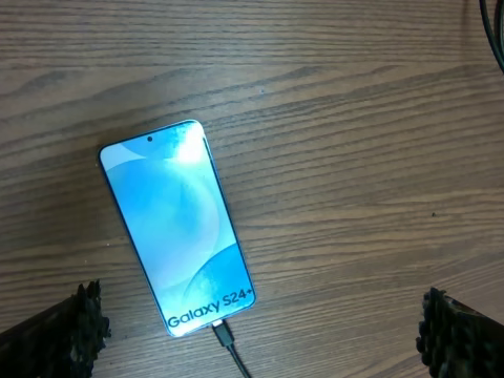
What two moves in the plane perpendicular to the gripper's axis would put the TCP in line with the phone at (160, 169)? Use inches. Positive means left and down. (+2.9, +0.9)
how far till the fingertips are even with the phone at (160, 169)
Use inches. 6.1
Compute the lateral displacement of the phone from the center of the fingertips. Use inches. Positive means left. +2.9
